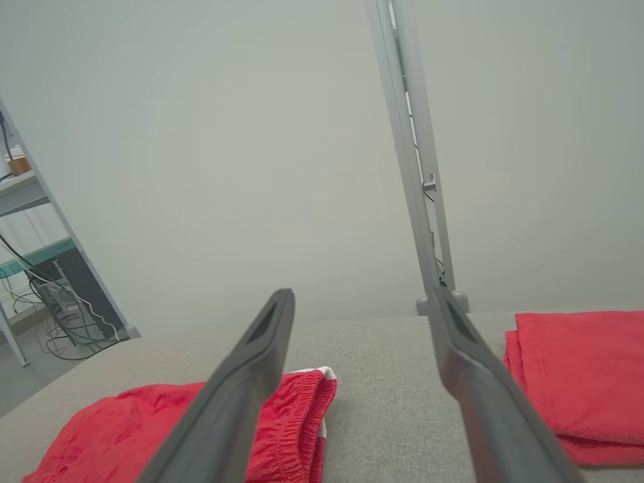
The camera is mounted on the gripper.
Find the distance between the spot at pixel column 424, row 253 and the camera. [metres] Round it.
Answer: 0.68 metres
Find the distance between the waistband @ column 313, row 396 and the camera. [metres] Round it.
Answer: 0.28 metres
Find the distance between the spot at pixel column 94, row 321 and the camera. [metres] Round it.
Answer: 1.42 metres
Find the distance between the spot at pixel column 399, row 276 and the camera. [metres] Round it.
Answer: 0.71 metres
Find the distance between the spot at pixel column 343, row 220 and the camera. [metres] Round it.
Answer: 0.71 metres
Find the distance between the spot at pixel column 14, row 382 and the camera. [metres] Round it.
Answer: 1.42 metres
